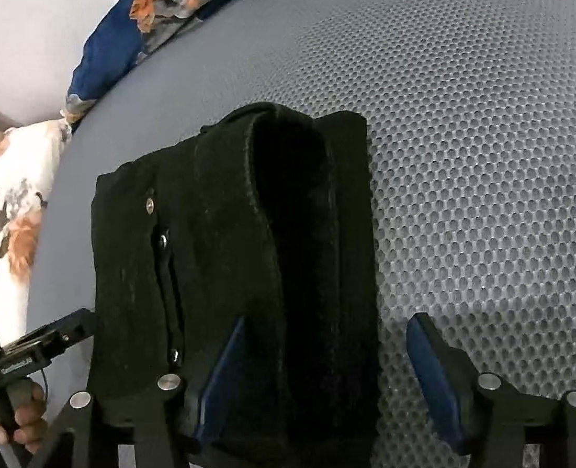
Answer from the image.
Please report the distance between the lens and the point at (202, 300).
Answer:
15.6 cm
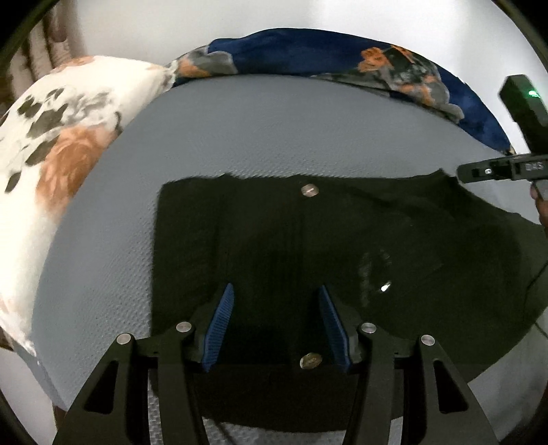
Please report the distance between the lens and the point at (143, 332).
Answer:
13.1 cm
